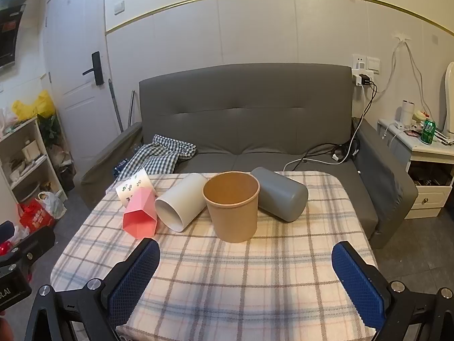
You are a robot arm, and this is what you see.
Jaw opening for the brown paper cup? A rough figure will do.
around 7 cm
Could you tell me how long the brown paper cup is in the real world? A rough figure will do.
around 12 cm
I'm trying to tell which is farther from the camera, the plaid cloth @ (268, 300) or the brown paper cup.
the brown paper cup
